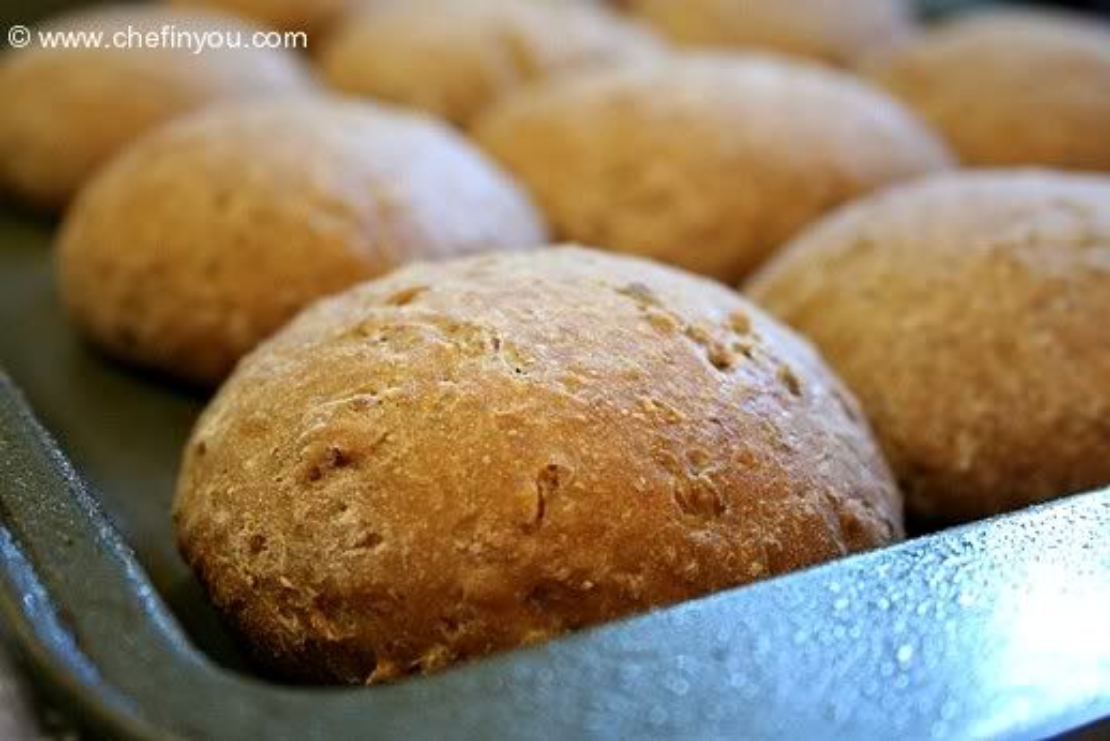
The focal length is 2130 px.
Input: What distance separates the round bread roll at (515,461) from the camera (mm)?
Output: 242 mm
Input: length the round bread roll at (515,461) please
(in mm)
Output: 80 mm
